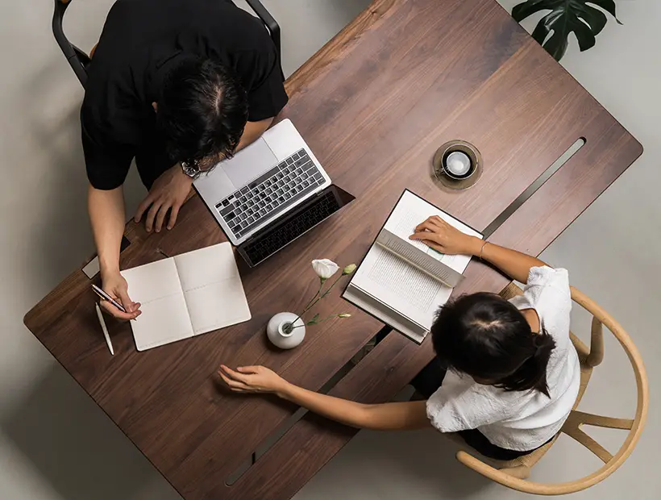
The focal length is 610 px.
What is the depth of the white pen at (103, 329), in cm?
141.9
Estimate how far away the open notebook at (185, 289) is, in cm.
144.5
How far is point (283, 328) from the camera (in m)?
1.41
